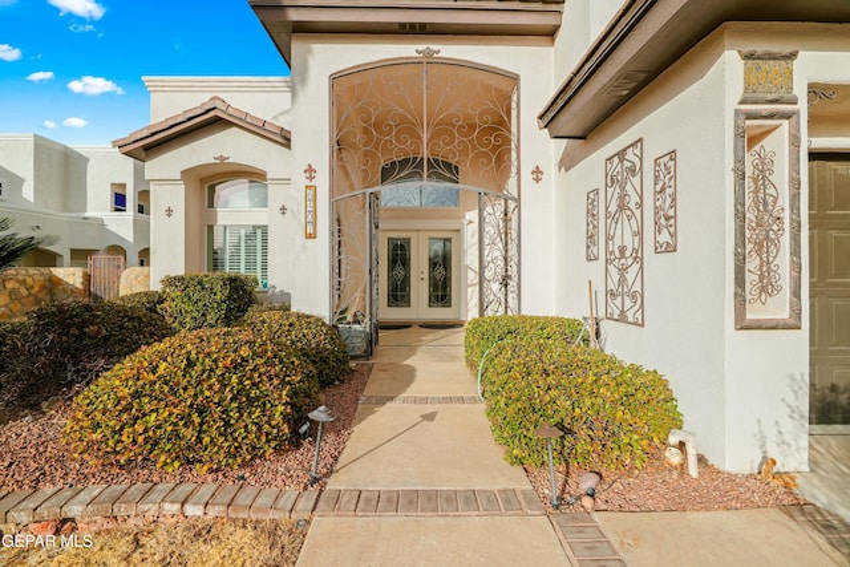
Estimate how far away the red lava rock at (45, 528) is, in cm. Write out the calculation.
Edge pixels: (29, 529), (58, 526)
Actual size: about 18.7 cm
Size in pixels = sqrt((58 - 29)^2 + (529 - 526)^2) = 29 px
Focal length: about 390 px
Depth = focal length * actual size / size in pixels = 390 * 18.7 / 29 = 251.5 cm
